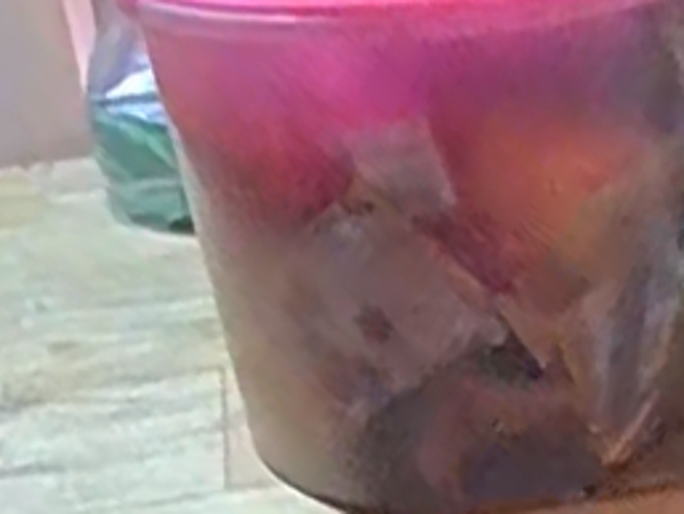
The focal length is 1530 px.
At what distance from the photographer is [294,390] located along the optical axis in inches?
26.36

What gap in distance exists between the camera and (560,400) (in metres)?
0.67

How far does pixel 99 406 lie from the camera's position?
81.9 cm

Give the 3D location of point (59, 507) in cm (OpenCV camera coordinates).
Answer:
(-13.1, 11.7, 73.2)

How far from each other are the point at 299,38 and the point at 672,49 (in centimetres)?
15.5

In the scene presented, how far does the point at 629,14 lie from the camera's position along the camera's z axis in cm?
62.4

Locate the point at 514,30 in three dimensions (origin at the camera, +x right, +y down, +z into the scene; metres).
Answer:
(0.068, -0.090, 0.610)

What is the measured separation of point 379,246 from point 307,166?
59mm

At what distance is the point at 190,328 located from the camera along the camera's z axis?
89.8 centimetres

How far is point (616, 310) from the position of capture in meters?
0.66

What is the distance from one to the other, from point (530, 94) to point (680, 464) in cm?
19.0

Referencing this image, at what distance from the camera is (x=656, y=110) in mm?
645

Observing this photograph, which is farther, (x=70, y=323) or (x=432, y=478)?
(x=70, y=323)

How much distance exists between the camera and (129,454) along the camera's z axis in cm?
77.2

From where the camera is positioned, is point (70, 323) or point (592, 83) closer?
point (592, 83)

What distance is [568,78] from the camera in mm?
622

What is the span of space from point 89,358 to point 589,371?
1.060 ft

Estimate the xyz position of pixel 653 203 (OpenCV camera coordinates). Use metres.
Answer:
(0.136, -0.024, 0.662)

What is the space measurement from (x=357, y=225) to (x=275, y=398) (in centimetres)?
10.1

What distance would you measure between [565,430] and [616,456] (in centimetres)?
2.9
